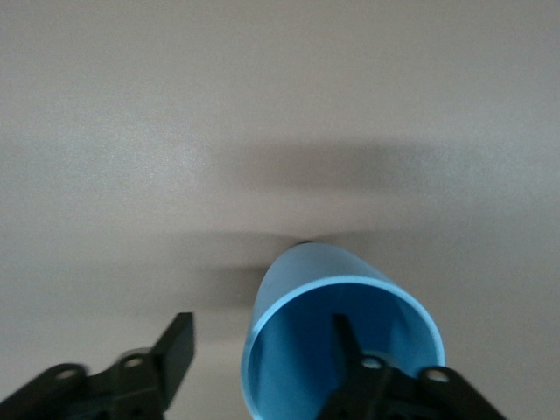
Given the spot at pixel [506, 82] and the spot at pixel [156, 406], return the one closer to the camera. The spot at pixel [156, 406].
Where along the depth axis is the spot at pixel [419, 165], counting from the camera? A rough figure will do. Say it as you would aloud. Nine inches.
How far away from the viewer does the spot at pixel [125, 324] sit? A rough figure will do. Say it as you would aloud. Nine inches.
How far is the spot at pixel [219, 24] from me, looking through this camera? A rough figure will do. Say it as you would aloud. Eight inches.
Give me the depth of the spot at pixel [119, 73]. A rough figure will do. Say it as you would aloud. Eight inches.
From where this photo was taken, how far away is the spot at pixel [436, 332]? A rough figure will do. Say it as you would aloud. Five inches.
